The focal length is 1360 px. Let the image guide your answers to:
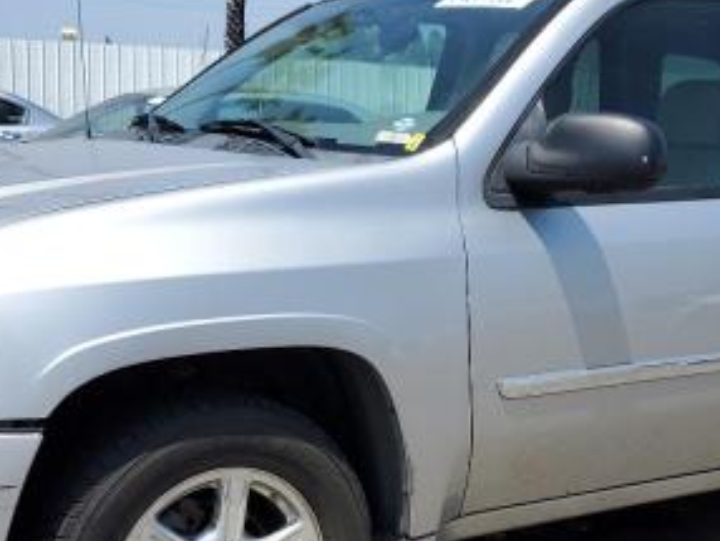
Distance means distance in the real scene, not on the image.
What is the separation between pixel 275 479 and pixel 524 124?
3.60 feet

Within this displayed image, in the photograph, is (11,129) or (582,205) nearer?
(582,205)

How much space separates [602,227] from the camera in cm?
348

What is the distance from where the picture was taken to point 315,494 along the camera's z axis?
10.2 ft

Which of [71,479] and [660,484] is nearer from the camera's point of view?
[71,479]

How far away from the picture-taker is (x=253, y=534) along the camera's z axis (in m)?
3.16

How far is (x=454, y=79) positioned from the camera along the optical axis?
11.8 ft

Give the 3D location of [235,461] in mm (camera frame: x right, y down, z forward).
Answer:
(-274, 420, 2964)

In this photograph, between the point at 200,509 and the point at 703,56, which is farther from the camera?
the point at 703,56

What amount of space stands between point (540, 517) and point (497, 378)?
51 cm

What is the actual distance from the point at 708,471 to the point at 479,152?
1.29m

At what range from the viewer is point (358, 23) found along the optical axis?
4.18 metres

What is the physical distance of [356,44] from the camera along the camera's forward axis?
408cm

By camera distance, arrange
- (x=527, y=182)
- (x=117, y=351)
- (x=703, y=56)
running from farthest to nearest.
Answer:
(x=703, y=56), (x=527, y=182), (x=117, y=351)

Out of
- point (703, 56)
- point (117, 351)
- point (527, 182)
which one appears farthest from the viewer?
point (703, 56)

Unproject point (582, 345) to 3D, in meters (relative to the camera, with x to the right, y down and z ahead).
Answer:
(0.57, 0.19, 3.44)

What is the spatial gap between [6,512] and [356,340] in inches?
34.0

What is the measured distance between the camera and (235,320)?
2894mm

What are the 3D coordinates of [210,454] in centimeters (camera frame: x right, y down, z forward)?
(-32, 40, 292)

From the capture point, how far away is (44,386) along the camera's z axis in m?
2.67

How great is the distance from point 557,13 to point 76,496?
1793 millimetres

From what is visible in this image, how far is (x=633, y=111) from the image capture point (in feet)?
12.4

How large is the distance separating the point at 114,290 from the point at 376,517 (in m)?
1.00
